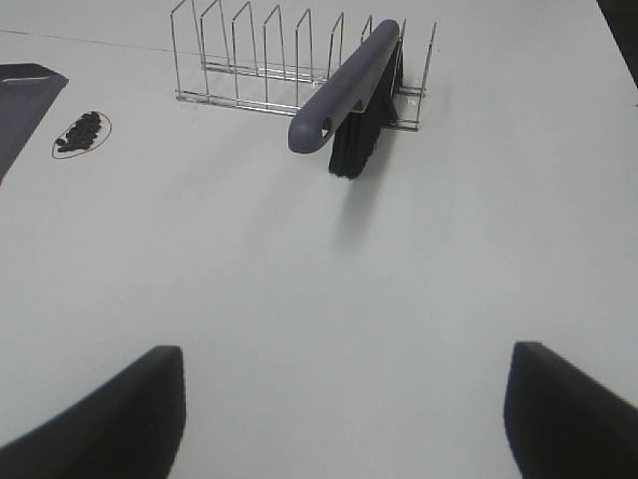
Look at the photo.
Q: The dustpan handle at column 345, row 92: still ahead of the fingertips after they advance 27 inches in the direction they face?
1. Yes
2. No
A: 2.
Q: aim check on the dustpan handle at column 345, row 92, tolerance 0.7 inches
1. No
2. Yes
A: 1.
